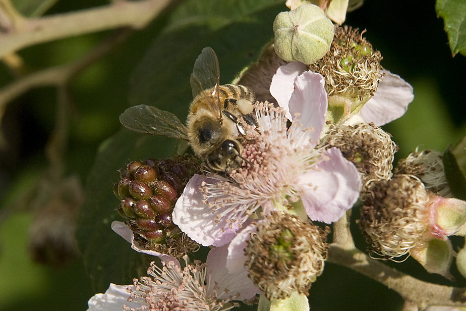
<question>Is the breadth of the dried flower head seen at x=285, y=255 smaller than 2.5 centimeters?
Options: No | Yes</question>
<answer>Yes</answer>
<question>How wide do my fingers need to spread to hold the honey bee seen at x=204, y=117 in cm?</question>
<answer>2.0 centimeters</answer>
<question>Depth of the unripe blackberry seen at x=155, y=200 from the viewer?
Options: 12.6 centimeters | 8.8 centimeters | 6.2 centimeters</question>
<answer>12.6 centimeters</answer>
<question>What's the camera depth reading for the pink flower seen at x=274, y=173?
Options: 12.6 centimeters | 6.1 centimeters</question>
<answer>12.6 centimeters</answer>
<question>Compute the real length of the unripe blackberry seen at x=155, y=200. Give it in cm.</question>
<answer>1.3 centimeters</answer>
